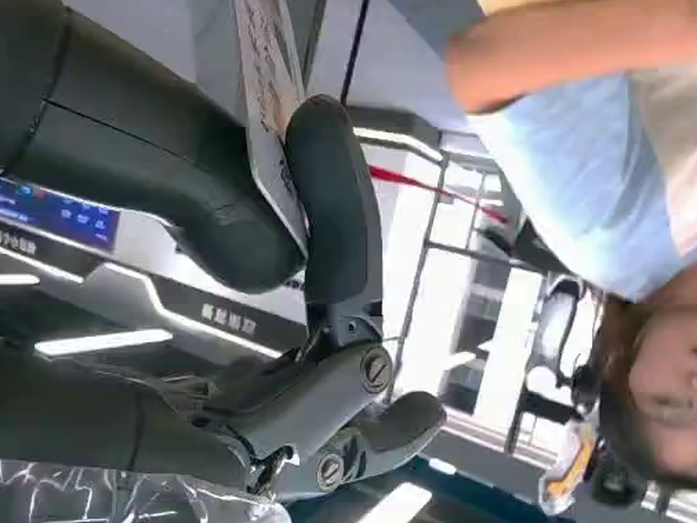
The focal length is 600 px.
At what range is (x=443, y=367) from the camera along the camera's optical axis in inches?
174.90

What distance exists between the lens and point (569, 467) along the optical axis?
1.67 metres

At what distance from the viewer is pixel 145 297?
15.796ft

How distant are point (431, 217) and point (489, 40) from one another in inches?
151.68

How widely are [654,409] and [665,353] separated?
0.225 feet

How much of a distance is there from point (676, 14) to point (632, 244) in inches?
13.14

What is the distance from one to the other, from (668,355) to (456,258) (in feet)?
12.04

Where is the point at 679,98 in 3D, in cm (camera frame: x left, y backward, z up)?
(-37.2, -69.0, 18.4)

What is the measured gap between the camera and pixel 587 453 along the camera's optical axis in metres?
1.67

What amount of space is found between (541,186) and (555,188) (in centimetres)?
1.5

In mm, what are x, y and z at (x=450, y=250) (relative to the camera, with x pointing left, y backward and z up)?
(-735, -4399, 79)

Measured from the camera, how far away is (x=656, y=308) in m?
0.78

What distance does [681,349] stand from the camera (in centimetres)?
73.4

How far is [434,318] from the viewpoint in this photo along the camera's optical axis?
175.03 inches

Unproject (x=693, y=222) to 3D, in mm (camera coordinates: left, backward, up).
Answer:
(-405, -720, 45)

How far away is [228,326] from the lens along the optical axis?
15.225ft

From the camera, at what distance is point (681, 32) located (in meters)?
0.46
